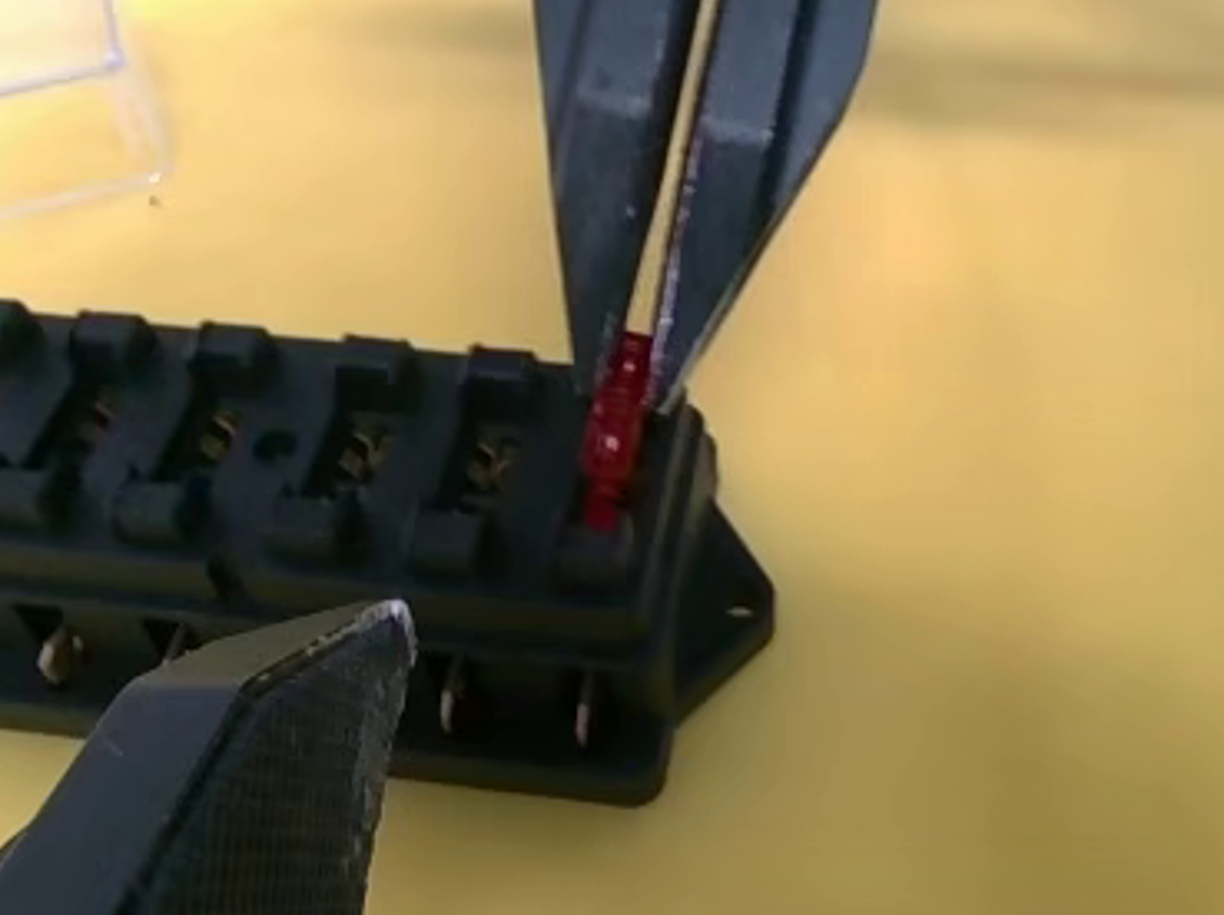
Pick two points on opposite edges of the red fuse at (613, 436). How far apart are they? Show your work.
Real size ~ 2.2 cm
Opposite edges: (594, 528), (635, 334)
Size in pixels = sqrt((635 - 594)**2 + (528 - 334)**2) = 198 px
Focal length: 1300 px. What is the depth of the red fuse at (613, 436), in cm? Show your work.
Distance = focal length * real size / size in pixels = 1300 * 2.2 / 198 = 14.4 cm
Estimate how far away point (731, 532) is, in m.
0.161
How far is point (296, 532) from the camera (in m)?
0.132
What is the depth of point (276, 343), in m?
0.154
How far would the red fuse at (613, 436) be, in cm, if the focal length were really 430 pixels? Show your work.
Distance = focal length * real size / size in pixels = 430 * 2.2 / 198 = 4.8 cm
